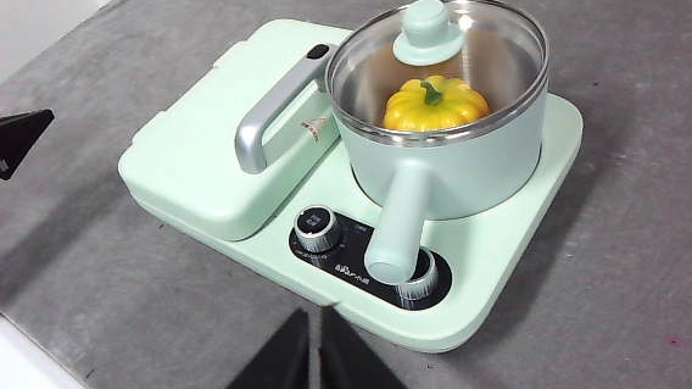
Prompt: length the lid please
[A] 15 centimeters
[B] 7 centimeters
[C] 3 centimeters
Response: [A]

Prompt: Based on this photo, what's the distance between the pumpkin near (436, 105) and the lid near (439, 55)?
[A] 9 centimeters
[B] 5 centimeters
Response: [B]

Prompt: Depth reading at the small steamer?
[A] 108 centimeters
[B] 62 centimeters
[C] 36 centimeters
[D] 187 centimeters
Response: [C]

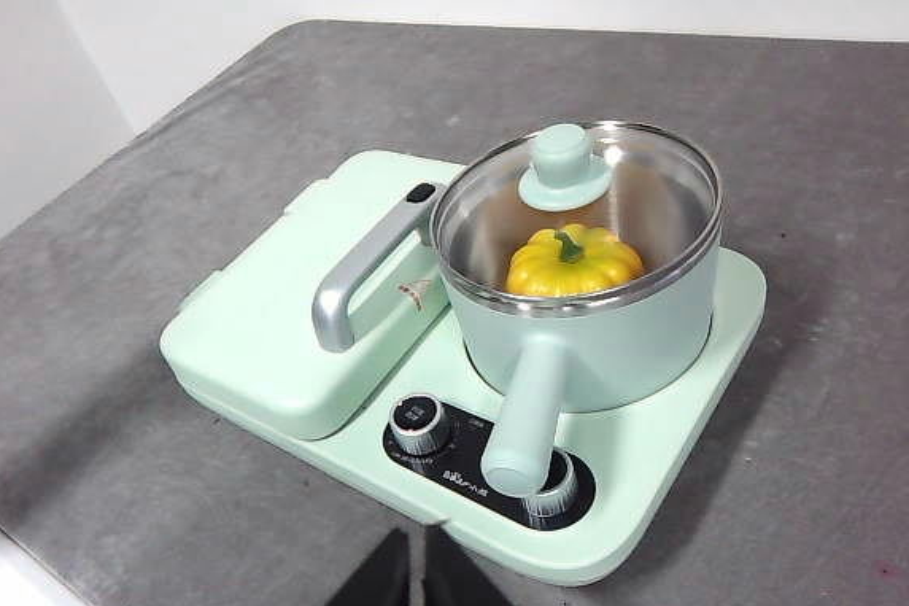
Prompt: Based on this photo, what's the distance between the steamer near (591, 326) and the lid near (579, 199)?
[A] 7 centimeters
[B] 1 centimeter
[C] 3 centimeters
Response: [A]

Prompt: Depth reading at the steamer?
[A] 36 centimeters
[B] 156 centimeters
[C] 17 centimeters
[D] 75 centimeters
Response: [A]

